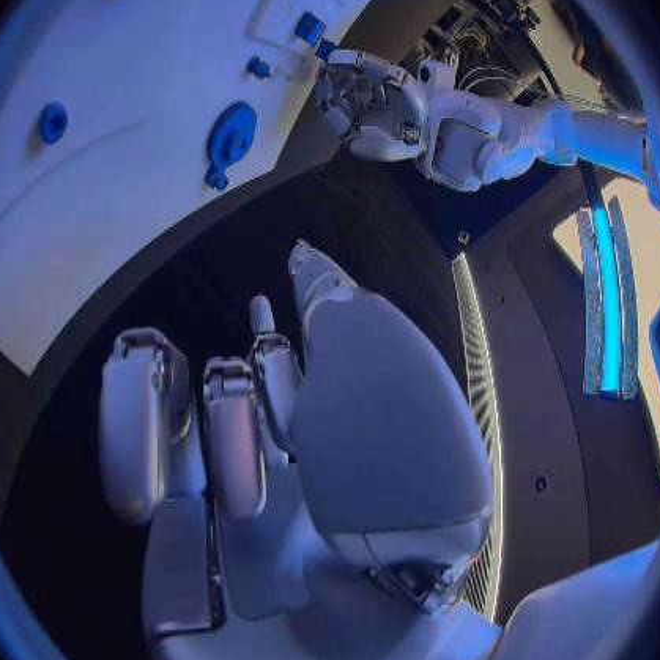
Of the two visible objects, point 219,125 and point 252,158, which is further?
point 252,158

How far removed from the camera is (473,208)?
213.8 cm

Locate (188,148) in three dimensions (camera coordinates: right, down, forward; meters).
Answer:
(-0.126, -0.133, 0.140)

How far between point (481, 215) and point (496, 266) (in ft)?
2.08

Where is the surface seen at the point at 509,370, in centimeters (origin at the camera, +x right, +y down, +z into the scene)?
(150.6, 26.2, 140.0)

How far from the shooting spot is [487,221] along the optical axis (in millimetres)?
2134

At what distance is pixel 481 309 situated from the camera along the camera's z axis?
1.93 metres

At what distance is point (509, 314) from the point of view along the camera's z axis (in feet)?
5.20

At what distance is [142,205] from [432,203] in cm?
286.7

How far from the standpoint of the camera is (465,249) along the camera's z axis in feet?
8.20

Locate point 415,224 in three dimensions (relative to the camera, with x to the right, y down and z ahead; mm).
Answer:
(954, -947, 2172)

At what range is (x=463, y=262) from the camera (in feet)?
8.02

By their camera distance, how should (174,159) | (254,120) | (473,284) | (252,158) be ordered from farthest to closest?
(473,284) → (252,158) → (254,120) → (174,159)

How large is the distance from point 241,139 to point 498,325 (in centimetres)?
226.2

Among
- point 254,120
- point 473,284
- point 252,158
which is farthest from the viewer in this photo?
point 473,284

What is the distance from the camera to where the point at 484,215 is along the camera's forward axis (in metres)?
2.11

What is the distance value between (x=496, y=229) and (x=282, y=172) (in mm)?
2803

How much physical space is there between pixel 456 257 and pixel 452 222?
410 mm

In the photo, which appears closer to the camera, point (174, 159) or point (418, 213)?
point (174, 159)

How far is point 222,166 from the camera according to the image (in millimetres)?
184

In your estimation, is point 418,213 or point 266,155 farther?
point 418,213

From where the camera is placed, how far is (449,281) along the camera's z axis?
2.34 meters

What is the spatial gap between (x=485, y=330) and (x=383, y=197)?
1.44 m
